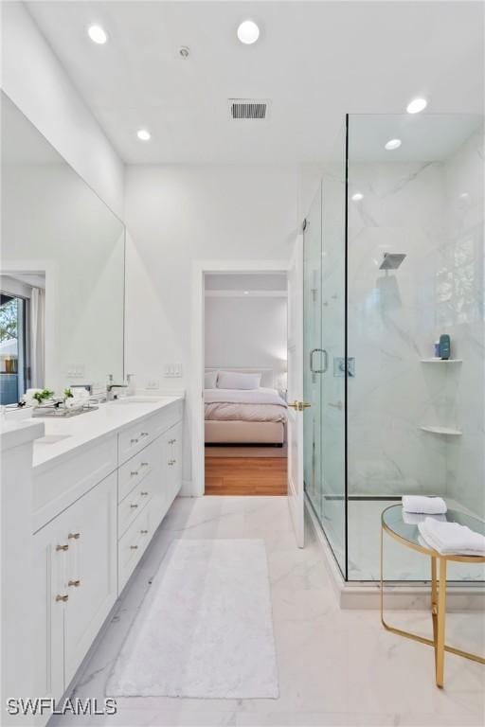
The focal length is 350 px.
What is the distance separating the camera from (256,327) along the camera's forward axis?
22.6ft

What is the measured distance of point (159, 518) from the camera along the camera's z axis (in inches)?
86.4

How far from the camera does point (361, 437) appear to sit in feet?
8.50

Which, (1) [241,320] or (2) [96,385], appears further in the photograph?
(1) [241,320]

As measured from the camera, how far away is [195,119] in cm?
246

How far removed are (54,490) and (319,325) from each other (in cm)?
189

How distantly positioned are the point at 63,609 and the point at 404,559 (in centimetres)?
159

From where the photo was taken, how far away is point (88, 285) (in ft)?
7.93

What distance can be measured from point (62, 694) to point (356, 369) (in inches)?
84.2

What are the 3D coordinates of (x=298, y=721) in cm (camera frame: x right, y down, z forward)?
(18, 115, 111)

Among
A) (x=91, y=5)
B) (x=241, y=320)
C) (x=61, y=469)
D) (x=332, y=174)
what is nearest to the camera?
(x=61, y=469)

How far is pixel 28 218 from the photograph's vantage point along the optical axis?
5.63 ft

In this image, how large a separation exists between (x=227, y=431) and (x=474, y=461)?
282cm

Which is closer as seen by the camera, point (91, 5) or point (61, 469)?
point (61, 469)

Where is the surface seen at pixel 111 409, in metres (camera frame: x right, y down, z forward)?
(-0.81, 0.29, 2.16)

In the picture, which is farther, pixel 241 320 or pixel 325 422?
pixel 241 320

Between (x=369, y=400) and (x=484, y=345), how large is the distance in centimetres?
82

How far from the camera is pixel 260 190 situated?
3.02 metres

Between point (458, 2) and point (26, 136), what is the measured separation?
218 cm

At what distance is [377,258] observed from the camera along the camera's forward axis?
8.71 feet

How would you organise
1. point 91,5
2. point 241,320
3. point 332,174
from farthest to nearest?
point 241,320 > point 332,174 > point 91,5

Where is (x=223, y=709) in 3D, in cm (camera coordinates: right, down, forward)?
(-6, 115, 116)

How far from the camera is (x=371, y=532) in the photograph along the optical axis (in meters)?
2.06
